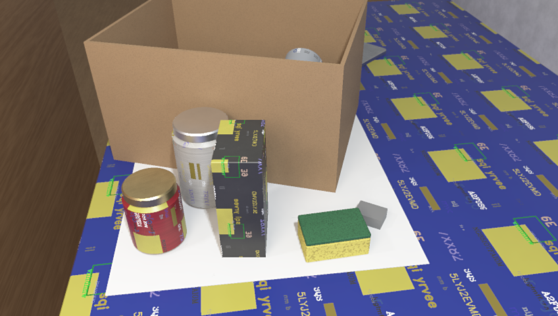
Input: What distance separates the sponge seen at 333,234 from the camera in mm?
Output: 646
Input: Quick one: the block seen at 372,214 or the spot at 520,62, which is farther out from the camera?
Output: spot at 520,62
Input: Find out if the box seen at 241,187 is farther than 290 millimetres from the camera
Output: yes
Input: Is the spot at 151,198 in excess of 1400 millimetres from the lens?
Output: no
